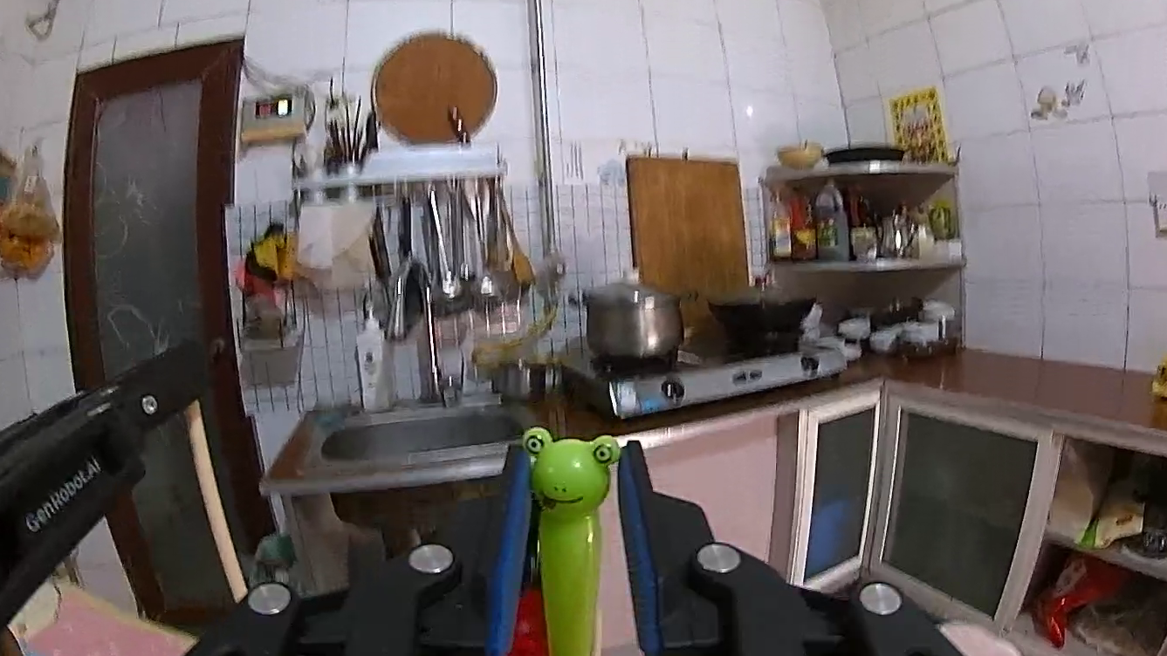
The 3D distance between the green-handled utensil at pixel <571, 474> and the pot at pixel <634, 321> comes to 115.4 centimetres.
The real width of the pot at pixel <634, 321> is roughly 23.0 centimetres.
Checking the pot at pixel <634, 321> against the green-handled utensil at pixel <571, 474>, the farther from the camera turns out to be the pot.
